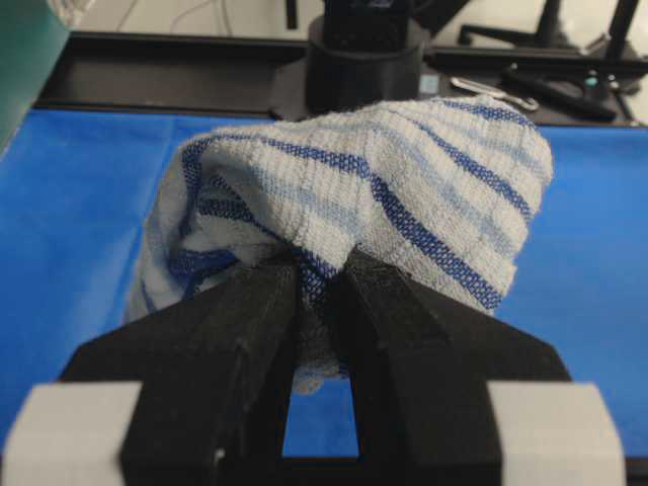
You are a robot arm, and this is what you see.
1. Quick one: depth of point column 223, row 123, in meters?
0.726 m
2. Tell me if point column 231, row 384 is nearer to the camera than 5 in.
Yes
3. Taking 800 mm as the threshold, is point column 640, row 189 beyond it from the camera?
No
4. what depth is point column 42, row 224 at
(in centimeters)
59.7 cm
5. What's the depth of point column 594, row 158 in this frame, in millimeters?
685 mm
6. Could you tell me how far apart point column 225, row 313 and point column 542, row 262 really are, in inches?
20.1 in
